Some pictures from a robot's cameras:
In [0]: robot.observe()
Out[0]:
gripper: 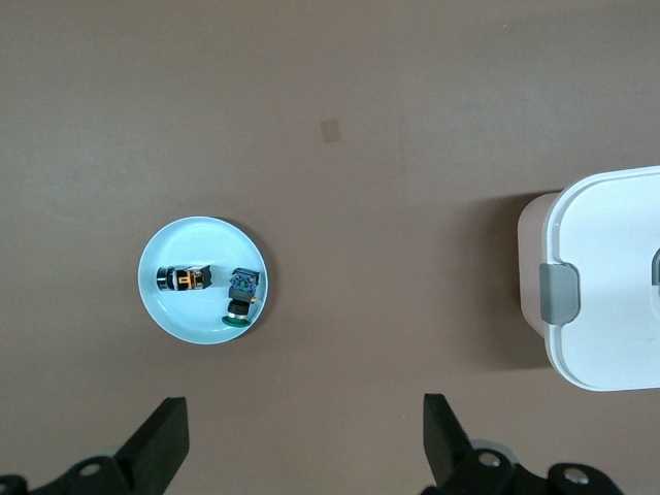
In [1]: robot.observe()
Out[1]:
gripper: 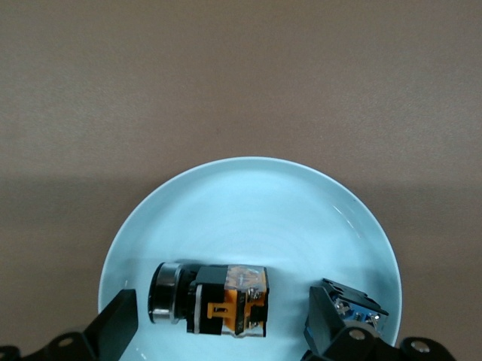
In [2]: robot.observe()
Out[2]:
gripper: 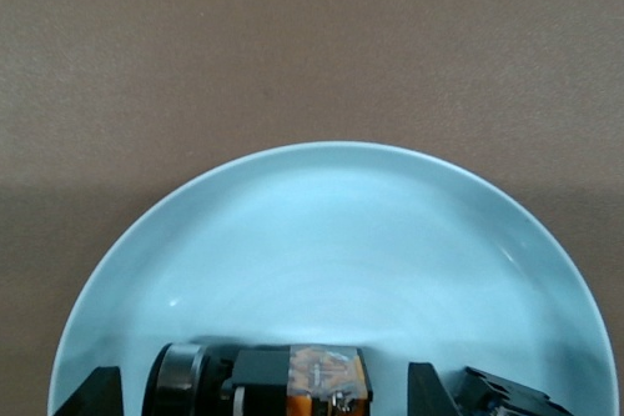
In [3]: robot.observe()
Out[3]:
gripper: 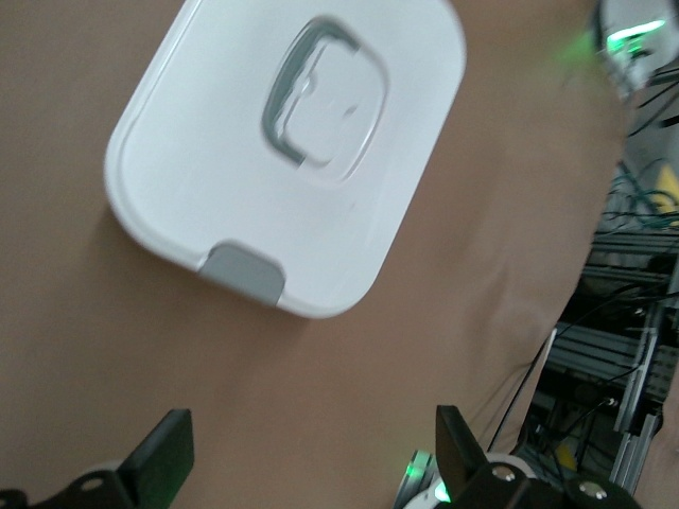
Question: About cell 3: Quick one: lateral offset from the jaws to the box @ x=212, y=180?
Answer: Left by 8.4 centimetres

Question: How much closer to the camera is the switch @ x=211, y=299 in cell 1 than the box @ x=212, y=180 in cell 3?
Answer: 14.0 centimetres

